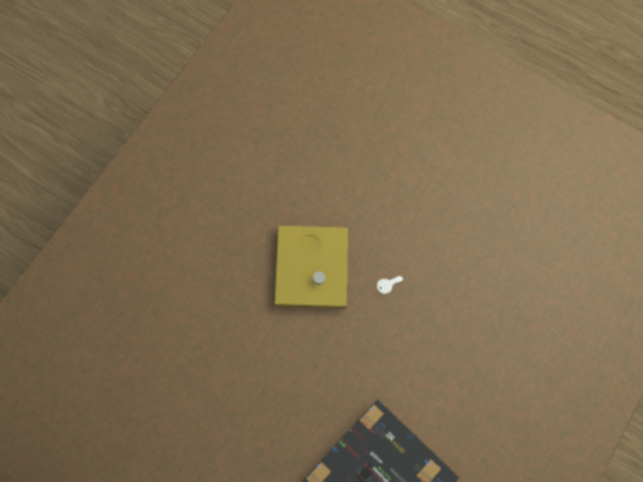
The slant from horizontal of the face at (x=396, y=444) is 0 deg.
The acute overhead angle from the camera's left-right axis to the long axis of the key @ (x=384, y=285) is 34 deg.
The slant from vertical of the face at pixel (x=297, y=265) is 90 deg.
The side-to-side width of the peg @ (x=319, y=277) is 0.017 m.
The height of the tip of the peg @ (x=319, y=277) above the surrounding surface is 0.012 m.
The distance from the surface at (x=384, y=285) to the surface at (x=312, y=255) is 0.119 m.
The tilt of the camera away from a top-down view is 16 deg.
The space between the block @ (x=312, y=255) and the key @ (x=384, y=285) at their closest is 0.046 m.
